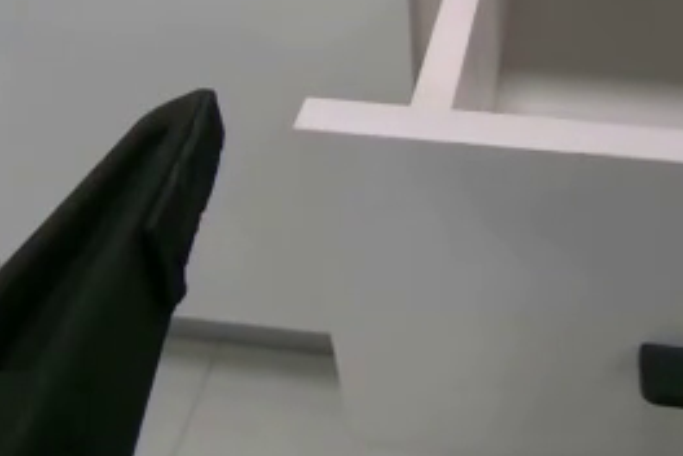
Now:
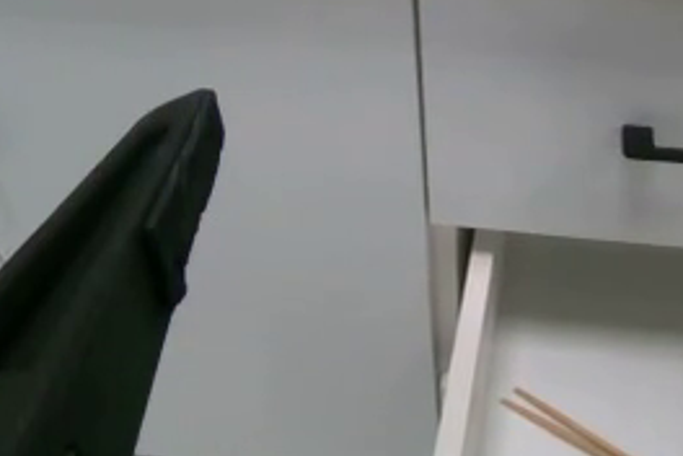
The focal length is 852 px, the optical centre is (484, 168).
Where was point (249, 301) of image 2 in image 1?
[168, 26]
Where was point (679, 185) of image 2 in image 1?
out of view
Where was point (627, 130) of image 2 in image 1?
out of view
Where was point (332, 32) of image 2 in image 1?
out of view
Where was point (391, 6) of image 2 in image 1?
out of view
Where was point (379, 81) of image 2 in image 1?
out of view
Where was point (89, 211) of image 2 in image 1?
on the gripper
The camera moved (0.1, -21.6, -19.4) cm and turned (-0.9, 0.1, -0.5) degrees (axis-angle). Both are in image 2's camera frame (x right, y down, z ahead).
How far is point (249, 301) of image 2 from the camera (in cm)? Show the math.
Match in image 1: (168, 26)
Lens distortion: small
Without the rotation = (168, 26) rotated by (0.9, -0.1, 0.5) degrees = (167, 9)
Disparity in y = 9 - 301 = -292 px
Pixels from centre = 9 - 168 = -159 px
Depth = (focal length * move down - pixels from centre * move ahead) / disparity = (852 * (-21.6) - (-159) * (-19.4)) / (-292) = (-18403.2 - 3084.6) / (-292) = -21487.8 / (-292) = 73.6 cm
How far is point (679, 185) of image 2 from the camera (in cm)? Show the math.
Match in image 1: out of view, so can't triangulate
Depth: about 59.0 cm
